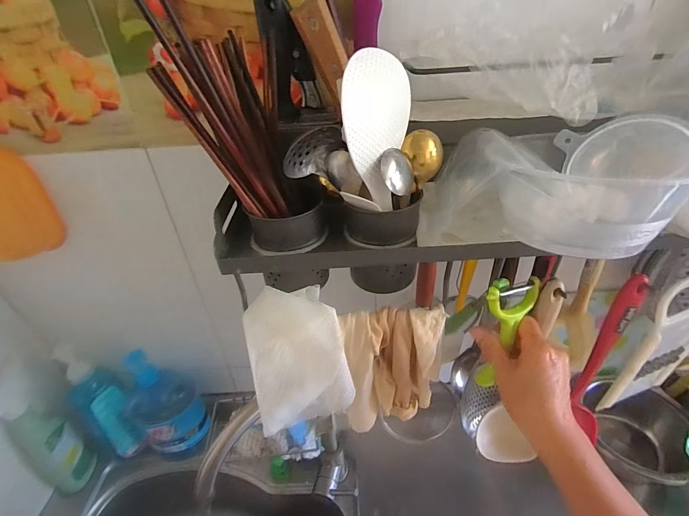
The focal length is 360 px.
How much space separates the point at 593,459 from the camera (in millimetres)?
305

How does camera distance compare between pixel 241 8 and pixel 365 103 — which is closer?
pixel 365 103

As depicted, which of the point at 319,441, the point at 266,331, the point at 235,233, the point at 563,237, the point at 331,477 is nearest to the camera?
the point at 563,237

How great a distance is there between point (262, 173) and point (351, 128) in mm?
105

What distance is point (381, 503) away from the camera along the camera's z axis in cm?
62.8

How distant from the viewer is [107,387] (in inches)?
23.59

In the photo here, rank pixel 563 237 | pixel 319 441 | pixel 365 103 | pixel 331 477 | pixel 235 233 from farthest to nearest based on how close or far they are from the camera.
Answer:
pixel 331 477 → pixel 319 441 → pixel 235 233 → pixel 563 237 → pixel 365 103

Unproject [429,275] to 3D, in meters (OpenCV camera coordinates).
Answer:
(0.114, 0.023, 0.477)

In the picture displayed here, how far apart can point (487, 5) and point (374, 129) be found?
192 millimetres

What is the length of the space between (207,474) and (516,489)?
1.743 feet

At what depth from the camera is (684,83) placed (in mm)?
315

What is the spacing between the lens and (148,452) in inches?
26.58

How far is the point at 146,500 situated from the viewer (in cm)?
67.8

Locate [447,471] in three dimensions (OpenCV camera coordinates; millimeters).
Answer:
(189, 392, 654)

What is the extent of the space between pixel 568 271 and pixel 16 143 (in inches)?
31.24

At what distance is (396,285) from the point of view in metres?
0.391

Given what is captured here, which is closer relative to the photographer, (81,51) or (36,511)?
(81,51)

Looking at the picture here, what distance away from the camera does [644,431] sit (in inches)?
26.26

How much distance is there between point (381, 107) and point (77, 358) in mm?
608

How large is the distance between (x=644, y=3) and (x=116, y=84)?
60.8 centimetres

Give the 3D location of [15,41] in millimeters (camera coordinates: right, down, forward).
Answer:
(-368, -243, 400)

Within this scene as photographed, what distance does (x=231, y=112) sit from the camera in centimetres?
29.9

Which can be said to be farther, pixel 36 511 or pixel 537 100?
pixel 36 511
